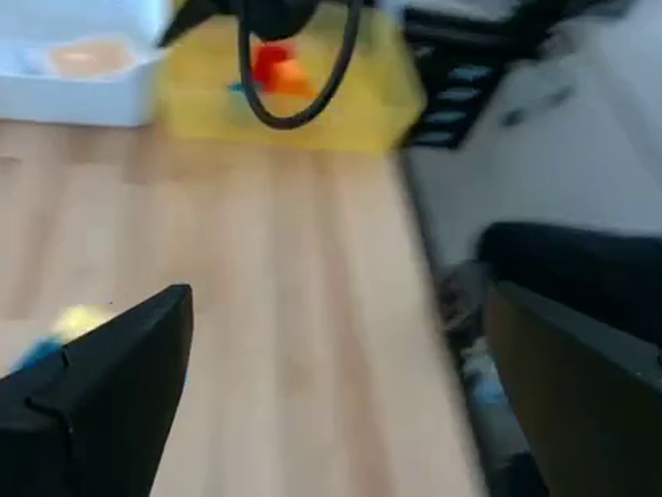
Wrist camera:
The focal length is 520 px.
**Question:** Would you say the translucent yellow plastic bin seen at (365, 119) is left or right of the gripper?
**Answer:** right

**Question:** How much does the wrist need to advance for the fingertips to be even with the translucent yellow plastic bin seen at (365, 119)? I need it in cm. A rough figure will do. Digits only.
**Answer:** 42

